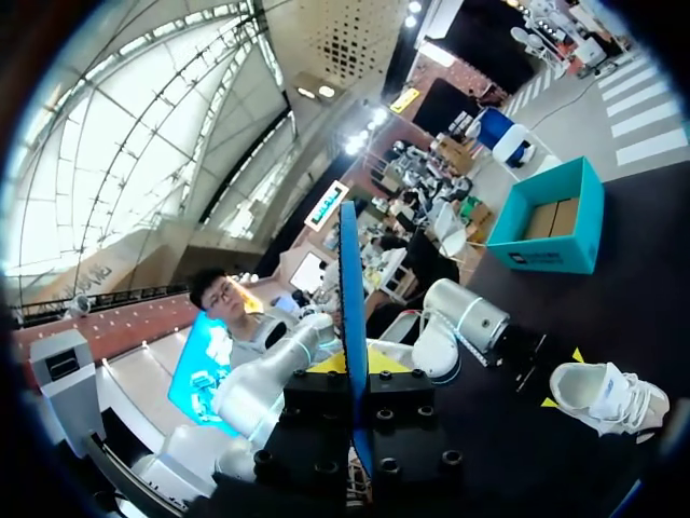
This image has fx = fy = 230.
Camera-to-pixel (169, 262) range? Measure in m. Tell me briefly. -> 3.93 m, roughly.
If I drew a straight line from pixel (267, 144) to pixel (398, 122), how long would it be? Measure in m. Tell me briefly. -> Just about 3.66 m.
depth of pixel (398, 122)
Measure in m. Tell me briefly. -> 5.42 m or so.
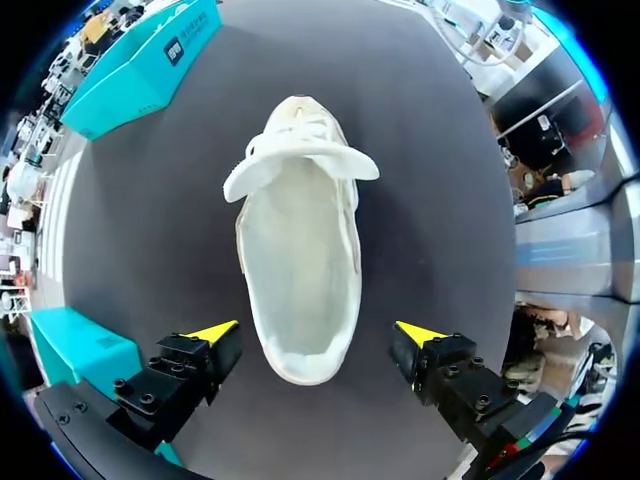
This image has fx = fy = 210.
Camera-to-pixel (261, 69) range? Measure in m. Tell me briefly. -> 0.26 m, roughly.
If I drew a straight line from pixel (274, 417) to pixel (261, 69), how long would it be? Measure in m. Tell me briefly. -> Just about 0.55 m.
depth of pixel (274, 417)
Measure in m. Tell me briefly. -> 0.22 m or so.
